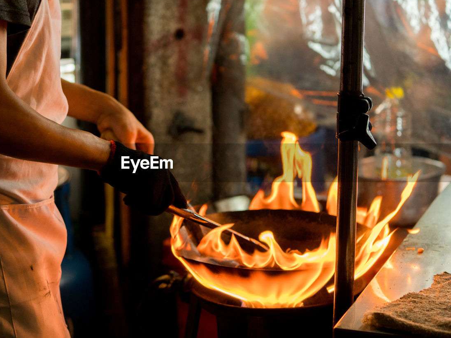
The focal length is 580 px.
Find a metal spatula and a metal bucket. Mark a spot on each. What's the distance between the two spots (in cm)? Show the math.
Metal spatula: at (210, 224), depth ≈ 115.3 cm
Metal bucket: at (396, 187), depth ≈ 166.0 cm
Gap across the image ≈ 55.4 cm
Depth gap = 166.0 - 115.3 = 50.7 cm
Straight-line distance = √(gap across the image² + depth gap²) = √(55.4² + 50.7²) = 75.1 cm
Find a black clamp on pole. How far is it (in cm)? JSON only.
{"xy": [354, 119], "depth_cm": 85.6}
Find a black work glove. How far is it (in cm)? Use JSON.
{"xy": [142, 182], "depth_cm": 101.9}
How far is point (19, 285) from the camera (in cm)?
104.8
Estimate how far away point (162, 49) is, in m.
2.266
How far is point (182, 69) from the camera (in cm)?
229.1
